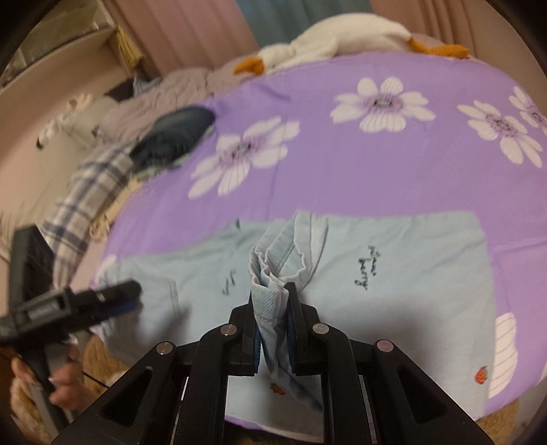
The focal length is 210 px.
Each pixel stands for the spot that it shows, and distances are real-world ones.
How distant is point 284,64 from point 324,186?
0.580 metres

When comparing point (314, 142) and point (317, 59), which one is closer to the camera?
point (314, 142)

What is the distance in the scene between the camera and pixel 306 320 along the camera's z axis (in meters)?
0.085

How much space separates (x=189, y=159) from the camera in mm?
493

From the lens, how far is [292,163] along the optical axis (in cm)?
31.8

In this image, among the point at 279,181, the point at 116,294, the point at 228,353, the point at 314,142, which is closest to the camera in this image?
the point at 228,353

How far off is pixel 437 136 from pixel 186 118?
0.593m

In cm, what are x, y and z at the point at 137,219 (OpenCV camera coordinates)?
(-31.3, -3.5, 41.5)

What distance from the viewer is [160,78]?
39.57 inches

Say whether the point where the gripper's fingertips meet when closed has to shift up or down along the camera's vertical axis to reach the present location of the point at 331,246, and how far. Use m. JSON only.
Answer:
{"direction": "up", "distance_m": 0.027}

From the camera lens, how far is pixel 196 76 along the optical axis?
95.4 cm

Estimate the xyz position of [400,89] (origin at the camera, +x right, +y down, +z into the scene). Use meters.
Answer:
(0.314, -0.356, 0.354)

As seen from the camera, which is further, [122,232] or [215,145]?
[215,145]

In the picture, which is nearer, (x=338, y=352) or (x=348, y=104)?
(x=338, y=352)

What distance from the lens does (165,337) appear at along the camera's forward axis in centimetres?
19.5

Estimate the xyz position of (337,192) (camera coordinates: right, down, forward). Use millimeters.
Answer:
(80, -53, 251)

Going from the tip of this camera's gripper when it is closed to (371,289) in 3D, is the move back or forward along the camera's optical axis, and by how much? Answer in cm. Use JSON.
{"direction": "forward", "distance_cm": 2.2}

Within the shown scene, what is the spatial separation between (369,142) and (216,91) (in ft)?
2.606

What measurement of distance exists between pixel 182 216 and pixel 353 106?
41.5cm

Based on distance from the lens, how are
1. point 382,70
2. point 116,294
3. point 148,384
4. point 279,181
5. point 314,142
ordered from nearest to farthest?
point 148,384, point 116,294, point 279,181, point 314,142, point 382,70

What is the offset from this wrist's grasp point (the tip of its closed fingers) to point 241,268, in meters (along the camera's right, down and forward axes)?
(-0.035, 0.000, 0.099)

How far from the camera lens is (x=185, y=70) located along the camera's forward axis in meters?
0.982

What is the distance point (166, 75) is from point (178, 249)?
1616 mm

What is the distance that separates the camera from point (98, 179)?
516 mm

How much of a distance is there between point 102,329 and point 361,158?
1.544ft

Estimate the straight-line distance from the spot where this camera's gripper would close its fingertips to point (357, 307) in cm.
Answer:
7.2

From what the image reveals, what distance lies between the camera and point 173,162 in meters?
0.492
